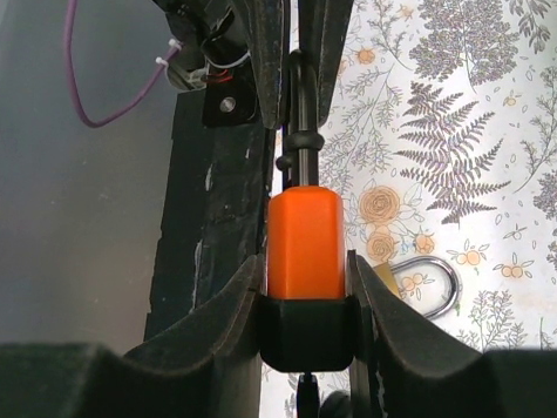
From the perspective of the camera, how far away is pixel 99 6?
0.709 meters

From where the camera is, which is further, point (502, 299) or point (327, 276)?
point (502, 299)

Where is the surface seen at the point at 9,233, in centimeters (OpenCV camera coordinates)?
(-34.6, 3.1, 61.9)

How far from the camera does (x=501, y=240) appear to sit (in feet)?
1.261

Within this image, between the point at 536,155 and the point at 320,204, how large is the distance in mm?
366

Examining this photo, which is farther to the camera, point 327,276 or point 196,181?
point 196,181

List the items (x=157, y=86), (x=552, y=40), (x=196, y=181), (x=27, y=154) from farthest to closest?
(x=27, y=154), (x=157, y=86), (x=196, y=181), (x=552, y=40)

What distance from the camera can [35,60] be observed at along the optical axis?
722mm

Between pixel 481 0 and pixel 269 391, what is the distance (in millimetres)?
447

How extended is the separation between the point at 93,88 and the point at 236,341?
25.48 inches

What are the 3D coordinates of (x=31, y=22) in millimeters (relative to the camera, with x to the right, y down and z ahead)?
(-395, -298, 761)

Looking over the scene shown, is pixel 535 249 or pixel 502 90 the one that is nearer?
pixel 535 249

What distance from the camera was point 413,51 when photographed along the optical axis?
477 millimetres

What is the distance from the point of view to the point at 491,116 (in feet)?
1.383

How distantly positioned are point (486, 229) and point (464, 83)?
15.1cm

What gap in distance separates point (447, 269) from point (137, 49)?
501mm

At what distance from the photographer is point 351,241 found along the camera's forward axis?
43.6 cm

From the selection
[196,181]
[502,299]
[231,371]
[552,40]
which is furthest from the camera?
[196,181]

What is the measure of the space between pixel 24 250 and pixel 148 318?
0.219 metres

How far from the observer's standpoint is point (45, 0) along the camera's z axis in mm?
767

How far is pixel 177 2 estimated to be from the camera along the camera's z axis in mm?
446

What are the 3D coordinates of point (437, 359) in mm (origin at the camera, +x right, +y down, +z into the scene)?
(24, 23, 69)

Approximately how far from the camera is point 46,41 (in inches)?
28.71
